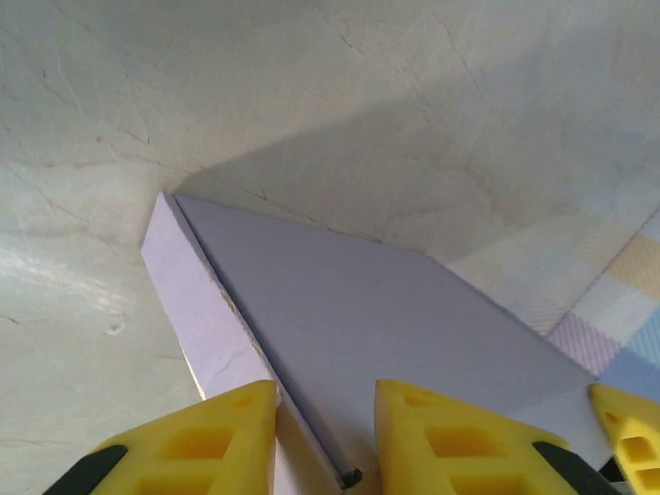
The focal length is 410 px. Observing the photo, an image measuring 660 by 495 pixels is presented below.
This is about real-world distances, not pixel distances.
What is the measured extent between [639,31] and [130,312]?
41.7 centimetres

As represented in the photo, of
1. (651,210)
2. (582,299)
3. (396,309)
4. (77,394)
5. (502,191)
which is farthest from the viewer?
(582,299)

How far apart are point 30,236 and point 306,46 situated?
13.1cm

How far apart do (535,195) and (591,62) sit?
11.0 centimetres

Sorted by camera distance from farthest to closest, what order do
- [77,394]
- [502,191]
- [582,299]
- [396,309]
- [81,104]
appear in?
[582,299]
[502,191]
[77,394]
[396,309]
[81,104]

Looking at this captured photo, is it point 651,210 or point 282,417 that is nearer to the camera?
point 282,417

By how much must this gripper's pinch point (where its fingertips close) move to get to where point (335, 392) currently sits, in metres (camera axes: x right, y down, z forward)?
(0.002, 0.000, 0.006)

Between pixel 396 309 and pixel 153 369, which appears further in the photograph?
pixel 153 369

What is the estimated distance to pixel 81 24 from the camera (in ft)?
0.411

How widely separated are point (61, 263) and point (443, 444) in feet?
0.508

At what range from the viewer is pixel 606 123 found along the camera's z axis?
0.369 m

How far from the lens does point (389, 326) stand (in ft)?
0.496

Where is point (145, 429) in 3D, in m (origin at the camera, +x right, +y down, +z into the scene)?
(-0.030, 0.031, 0.068)

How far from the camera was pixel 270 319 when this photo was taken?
11.7 cm

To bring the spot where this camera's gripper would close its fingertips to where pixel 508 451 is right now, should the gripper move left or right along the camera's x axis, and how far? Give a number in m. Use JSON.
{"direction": "right", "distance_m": 0.028}

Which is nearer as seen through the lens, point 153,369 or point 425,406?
point 425,406

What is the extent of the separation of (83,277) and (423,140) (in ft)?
0.627

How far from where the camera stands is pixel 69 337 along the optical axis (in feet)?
0.577

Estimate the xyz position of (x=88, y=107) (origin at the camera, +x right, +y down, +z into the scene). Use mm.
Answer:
(-81, -48, 137)

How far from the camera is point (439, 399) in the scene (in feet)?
0.259

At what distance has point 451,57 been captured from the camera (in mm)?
219

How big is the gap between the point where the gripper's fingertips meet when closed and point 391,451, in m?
0.022

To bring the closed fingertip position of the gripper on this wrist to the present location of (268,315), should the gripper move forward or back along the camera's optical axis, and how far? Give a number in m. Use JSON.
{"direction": "forward", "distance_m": 0.026}

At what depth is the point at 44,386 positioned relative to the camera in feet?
0.593

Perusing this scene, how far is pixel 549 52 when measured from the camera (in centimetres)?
26.6

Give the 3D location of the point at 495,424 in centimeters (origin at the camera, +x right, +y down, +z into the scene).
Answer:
(3.0, 3.0, 6.9)

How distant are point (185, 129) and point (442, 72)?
14.4cm
